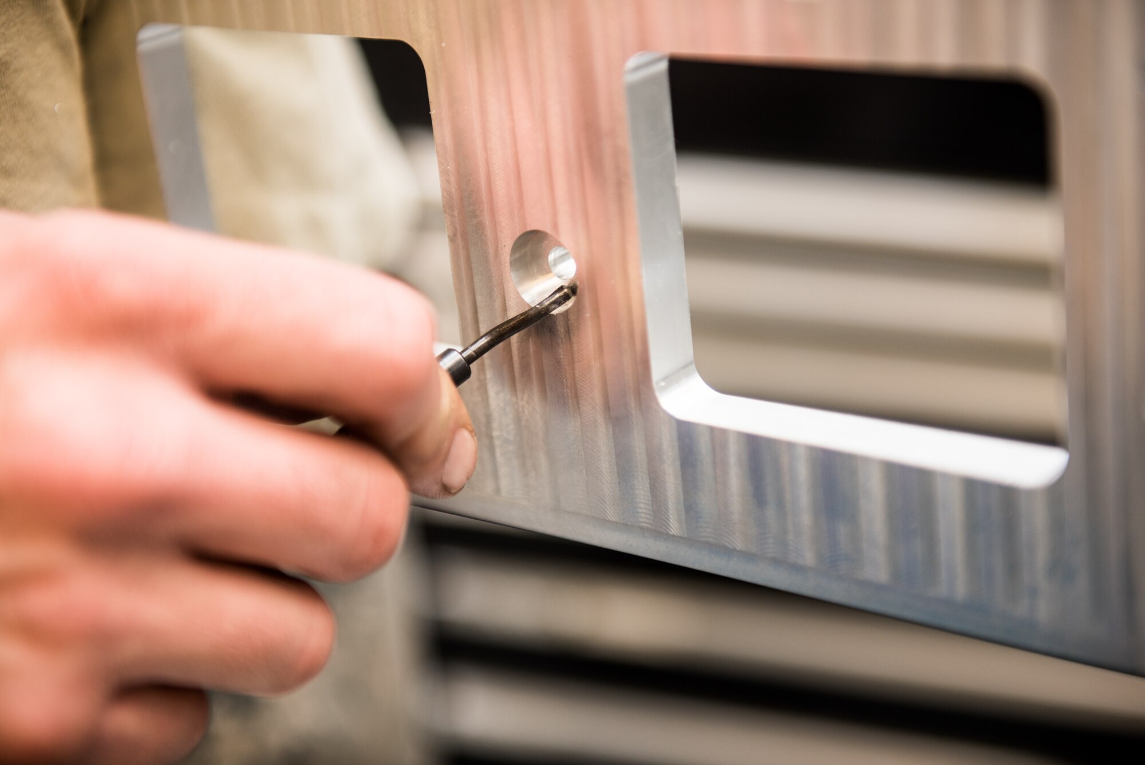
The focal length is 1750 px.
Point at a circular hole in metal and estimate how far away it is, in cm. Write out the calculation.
Pixel: (540, 267)
Edge pixels: (526, 231), (557, 313)
Size in the image = √((557 − 526)² + (313 − 231)²) = 88 px
Physical size ≈ 1.5 cm
Distance from the camera = focal length × physical size ÷ size in the image = 1750 × 1.5 ÷ 88 = 29.8 cm
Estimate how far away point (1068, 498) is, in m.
0.258
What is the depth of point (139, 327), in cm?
24.8
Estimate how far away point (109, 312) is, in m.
0.248
